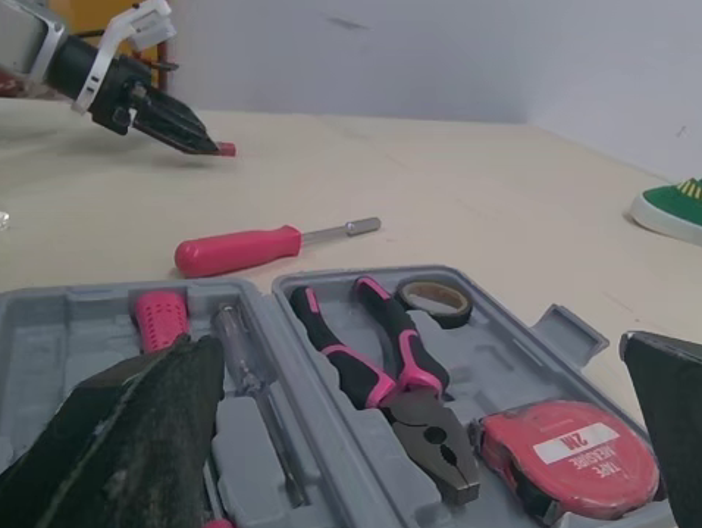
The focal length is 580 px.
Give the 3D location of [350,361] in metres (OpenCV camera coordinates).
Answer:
(0.000, 0.043, 0.256)

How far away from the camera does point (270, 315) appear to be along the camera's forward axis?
281 millimetres

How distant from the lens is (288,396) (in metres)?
0.23

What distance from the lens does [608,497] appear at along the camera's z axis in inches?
7.45

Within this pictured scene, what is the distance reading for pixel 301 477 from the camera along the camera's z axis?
0.644 ft

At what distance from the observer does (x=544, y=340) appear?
0.927 ft

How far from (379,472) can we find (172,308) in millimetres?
133

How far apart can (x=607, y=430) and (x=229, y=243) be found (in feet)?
0.77

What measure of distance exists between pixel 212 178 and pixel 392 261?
18.7cm

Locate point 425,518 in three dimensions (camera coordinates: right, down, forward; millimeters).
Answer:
(25, 85, 188)

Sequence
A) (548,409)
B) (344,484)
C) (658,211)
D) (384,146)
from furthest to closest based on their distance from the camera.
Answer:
1. (384,146)
2. (658,211)
3. (548,409)
4. (344,484)

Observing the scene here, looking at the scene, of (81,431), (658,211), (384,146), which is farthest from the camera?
(384,146)

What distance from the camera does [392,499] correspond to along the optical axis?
0.616 ft

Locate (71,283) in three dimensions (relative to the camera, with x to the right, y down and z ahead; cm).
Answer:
(-15.0, 1.1, 31.9)

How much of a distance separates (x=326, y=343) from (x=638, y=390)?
0.626 feet

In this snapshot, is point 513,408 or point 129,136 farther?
point 129,136

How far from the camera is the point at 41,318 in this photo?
270 mm

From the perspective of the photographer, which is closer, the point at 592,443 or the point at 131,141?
the point at 592,443

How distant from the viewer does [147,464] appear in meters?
0.07

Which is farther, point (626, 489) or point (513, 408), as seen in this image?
point (513, 408)

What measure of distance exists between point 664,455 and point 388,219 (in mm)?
395

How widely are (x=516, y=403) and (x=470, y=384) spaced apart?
23 millimetres

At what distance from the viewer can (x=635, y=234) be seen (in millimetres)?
531
